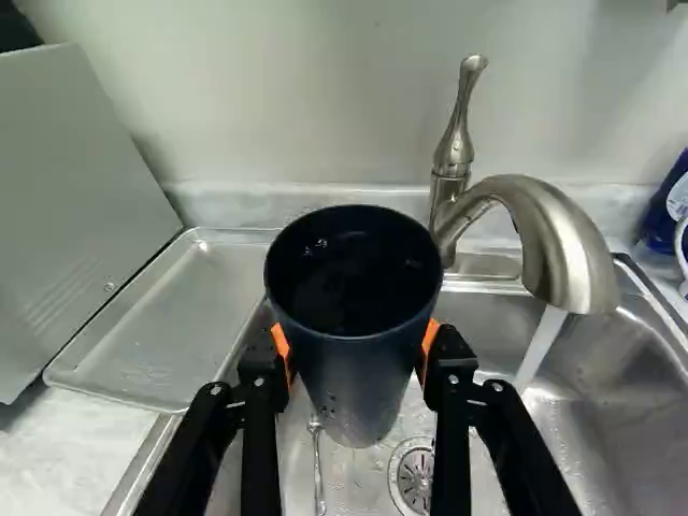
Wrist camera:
How distant is the faucet seen at (543,232) from point (314,155)? Answer: approx. 0.376 metres
Camera-to-tray seen at (178,329) range? Answer: approx. 0.371 metres
Tell me how far into the scene point (80,424) sits, measured from the camera. Answer: approx. 0.280 metres
Is it the sink seen at (619,429) or the faucet seen at (543,232) that's closer to the camera? Answer: the faucet
